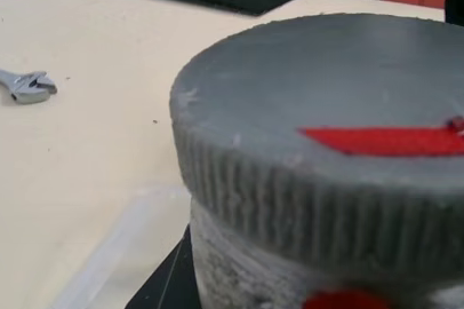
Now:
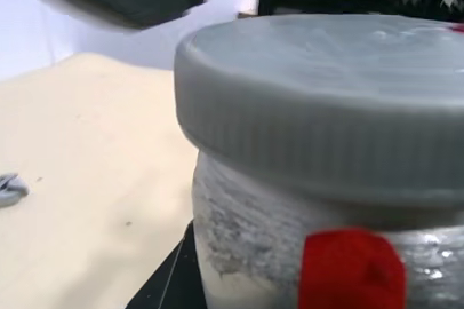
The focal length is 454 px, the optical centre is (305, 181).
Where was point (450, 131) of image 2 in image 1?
moved
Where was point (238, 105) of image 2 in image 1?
moved
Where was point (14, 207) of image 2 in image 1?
[43, 104]
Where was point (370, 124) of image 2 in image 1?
moved
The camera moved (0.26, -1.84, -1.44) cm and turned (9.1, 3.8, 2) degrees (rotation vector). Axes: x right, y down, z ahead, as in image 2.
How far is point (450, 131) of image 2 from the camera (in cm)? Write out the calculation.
Match in image 1: it moved, so can't triangulate
Estimated depth: about 5.3 cm
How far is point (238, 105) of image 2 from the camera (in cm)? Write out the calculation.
Match in image 1: it moved, so can't triangulate
Estimated depth: about 5.7 cm
